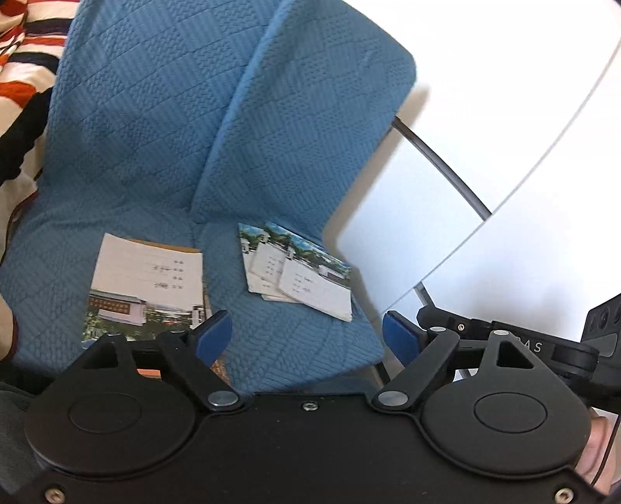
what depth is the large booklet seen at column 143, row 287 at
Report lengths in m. 0.376
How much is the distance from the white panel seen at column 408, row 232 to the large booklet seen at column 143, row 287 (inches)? 23.7
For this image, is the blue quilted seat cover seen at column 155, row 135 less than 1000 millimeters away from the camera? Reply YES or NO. YES
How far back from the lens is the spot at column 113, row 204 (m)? 0.487
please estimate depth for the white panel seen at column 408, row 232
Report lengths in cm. 70.4
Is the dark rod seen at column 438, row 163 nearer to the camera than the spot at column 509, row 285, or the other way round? spot at column 509, row 285
